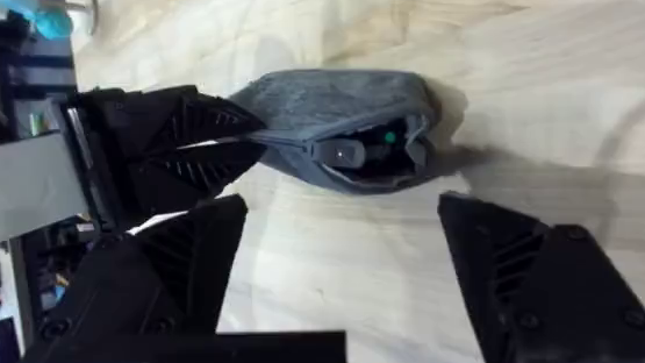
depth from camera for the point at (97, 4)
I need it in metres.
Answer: Approximately 0.824 meters.
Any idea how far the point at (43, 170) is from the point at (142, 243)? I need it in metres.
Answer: Approximately 0.176 meters.
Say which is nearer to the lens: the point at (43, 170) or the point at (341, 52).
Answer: The point at (43, 170).
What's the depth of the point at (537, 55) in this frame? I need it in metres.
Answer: Approximately 0.237 meters.
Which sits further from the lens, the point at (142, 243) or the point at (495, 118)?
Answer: The point at (495, 118).
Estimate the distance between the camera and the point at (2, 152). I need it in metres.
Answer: Approximately 0.264 meters.
